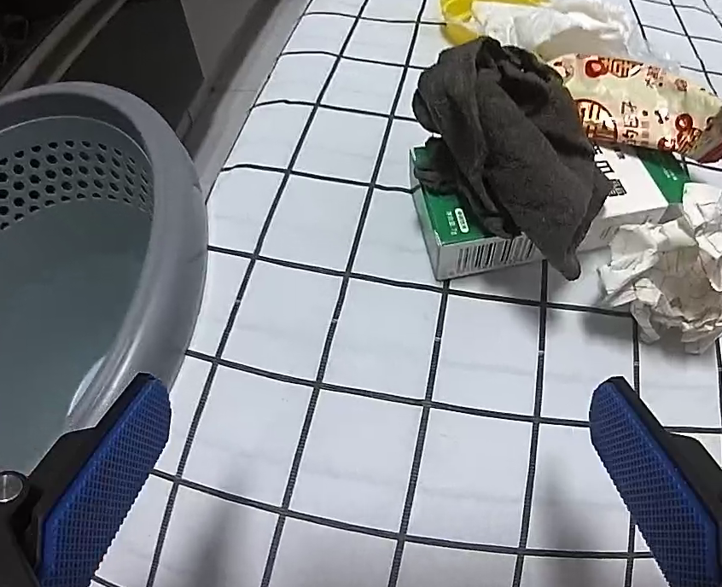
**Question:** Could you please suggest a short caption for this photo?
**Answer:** Gripper facing a cluttered table

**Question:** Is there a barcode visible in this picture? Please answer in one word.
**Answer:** Yes

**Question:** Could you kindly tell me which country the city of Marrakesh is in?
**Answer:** Marrakesh is in Morocco.

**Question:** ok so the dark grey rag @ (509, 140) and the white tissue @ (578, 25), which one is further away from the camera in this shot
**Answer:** It's the white tissue.

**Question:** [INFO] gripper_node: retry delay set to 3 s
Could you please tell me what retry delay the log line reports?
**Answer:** 3 s

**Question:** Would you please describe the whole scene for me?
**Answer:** Two blue-padded gripper fingers reach over a white surface with a dark grid pattern. A dark cloth lies on a green and white box, with crumpled paper and a printed wrapper nearby. A grey bin with a perforated side stands on the left.

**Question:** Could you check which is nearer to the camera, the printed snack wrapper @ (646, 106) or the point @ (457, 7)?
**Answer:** Going with the printed snack wrapper.

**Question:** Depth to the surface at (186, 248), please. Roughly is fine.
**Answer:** About 196 mm from the camera.

